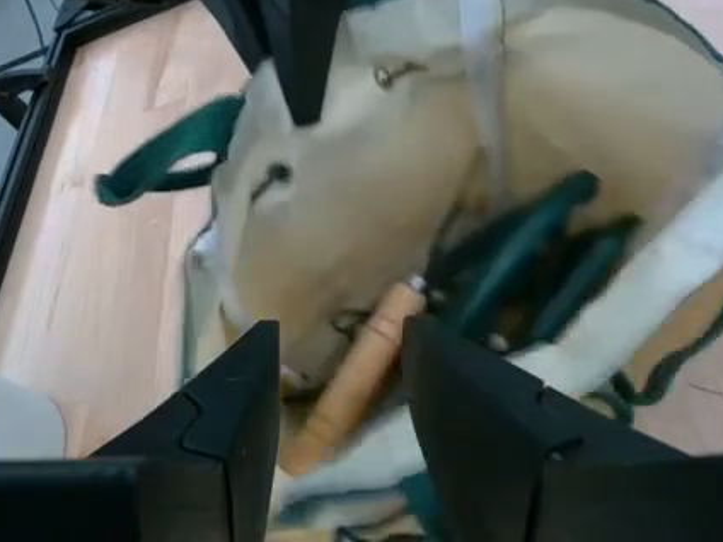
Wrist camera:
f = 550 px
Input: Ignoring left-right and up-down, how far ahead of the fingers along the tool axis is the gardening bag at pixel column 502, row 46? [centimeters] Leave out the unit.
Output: 12
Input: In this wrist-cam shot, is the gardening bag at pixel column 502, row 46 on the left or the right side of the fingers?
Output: right
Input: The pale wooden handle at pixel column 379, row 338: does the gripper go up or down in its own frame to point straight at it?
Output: down
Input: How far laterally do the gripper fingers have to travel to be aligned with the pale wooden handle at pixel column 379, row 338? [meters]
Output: right 0.03
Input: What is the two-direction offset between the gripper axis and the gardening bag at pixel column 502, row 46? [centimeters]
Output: right 7 and up 5
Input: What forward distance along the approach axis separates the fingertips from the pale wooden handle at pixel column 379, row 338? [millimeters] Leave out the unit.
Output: 104
